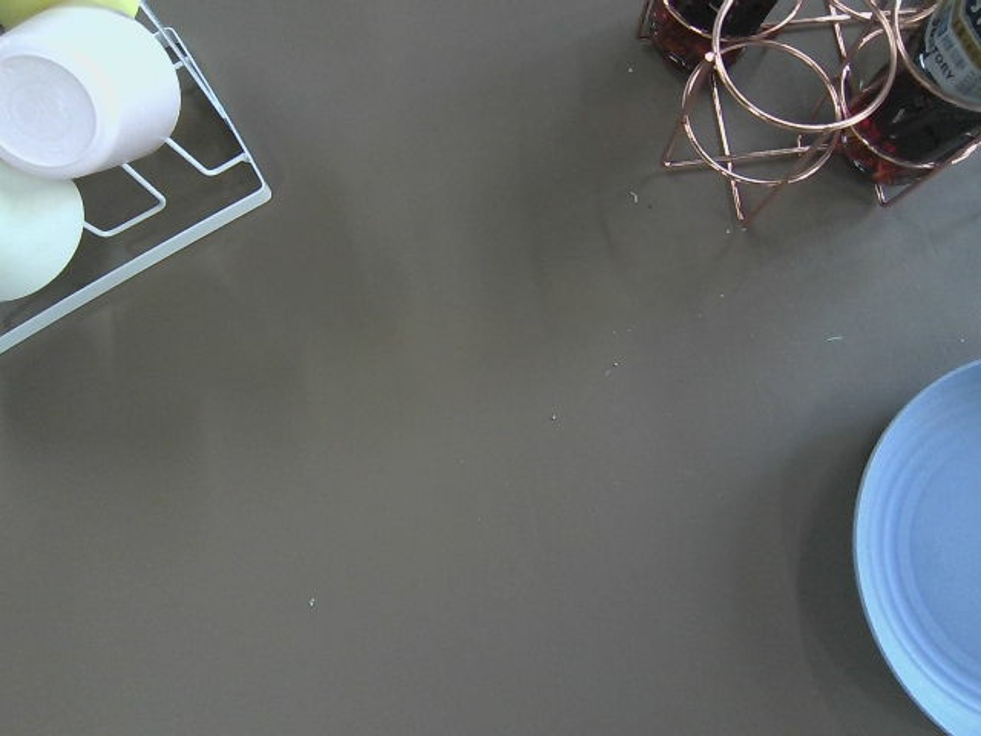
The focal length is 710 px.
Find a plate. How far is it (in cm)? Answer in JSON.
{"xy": [928, 568], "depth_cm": 40.1}
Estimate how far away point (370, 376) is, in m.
0.43
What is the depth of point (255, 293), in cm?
44.0
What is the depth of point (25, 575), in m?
0.41
